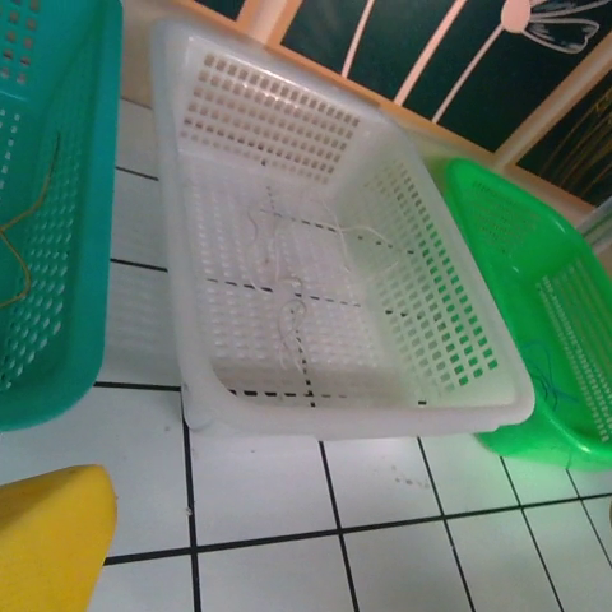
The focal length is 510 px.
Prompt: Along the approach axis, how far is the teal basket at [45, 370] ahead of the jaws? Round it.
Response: 10 cm

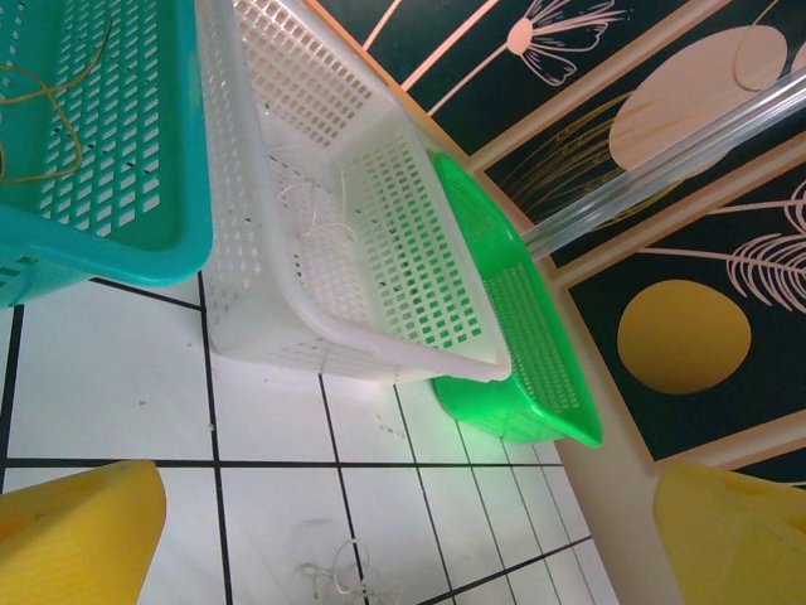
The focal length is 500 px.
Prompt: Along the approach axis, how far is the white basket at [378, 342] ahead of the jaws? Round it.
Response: 16 cm

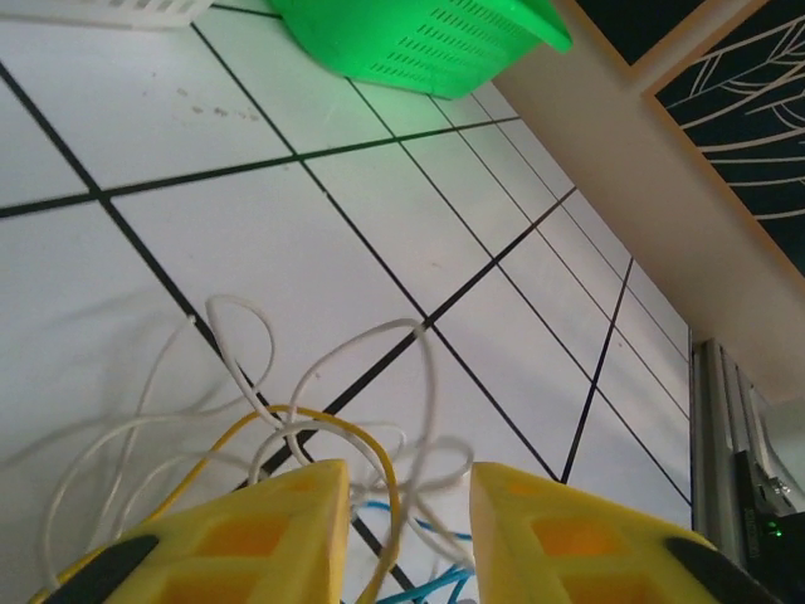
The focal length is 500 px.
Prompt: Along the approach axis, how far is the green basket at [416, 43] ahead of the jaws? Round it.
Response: 27 cm

